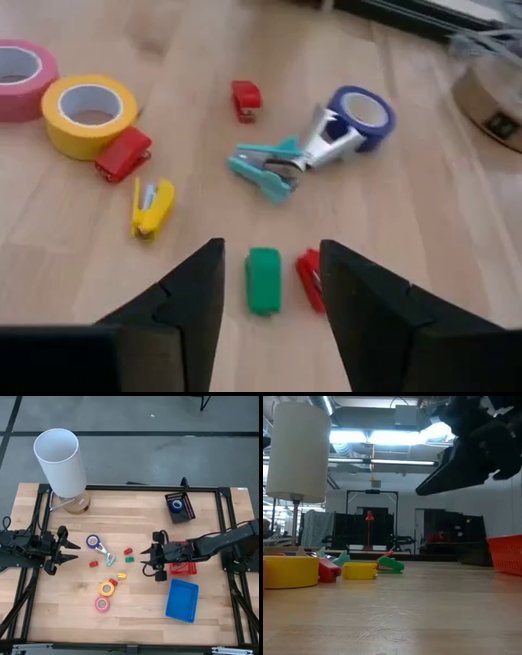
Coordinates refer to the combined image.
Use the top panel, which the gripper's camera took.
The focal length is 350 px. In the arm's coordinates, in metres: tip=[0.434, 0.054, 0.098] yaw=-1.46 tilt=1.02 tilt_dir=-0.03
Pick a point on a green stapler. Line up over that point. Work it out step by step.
Green stapler: at (264, 279)
Spot straight below the gripper: (214, 344)
Gap right in the image: about 0.025 m
Gap up in the image: about 0.033 m
Image right, in the arm's axes = (cos(yaw), sin(yaw)) = (cos(-1.46), sin(-1.46)) = (0.111, -0.994)
Image up, in the arm's axes = (-sin(yaw), cos(yaw)) = (0.994, 0.111)
Move = gap right * image right + gap up * image up = 0.025 * (0.111, -0.994) + 0.033 * (0.994, 0.111) = (0.036, -0.021) m
New position = tip + move = (0.434, 0.054) + (0.036, -0.021) = (0.470, 0.033) m
Distance to move = sqrt(0.036^2 + (-0.021)^2) = 0.042 m
Lined up already (within 0.02 m)? 0.042 >= 0.02, so no
